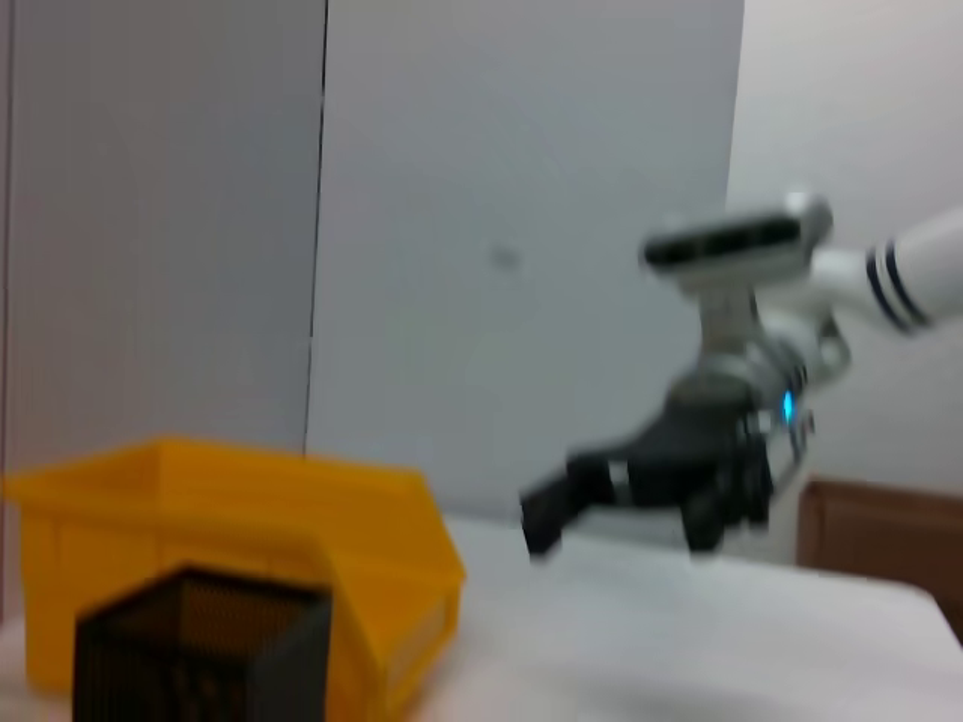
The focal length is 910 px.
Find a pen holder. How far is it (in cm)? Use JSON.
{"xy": [203, 649], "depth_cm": 32.0}
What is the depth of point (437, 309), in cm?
90.9
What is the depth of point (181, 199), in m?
0.711
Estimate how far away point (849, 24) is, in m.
2.423
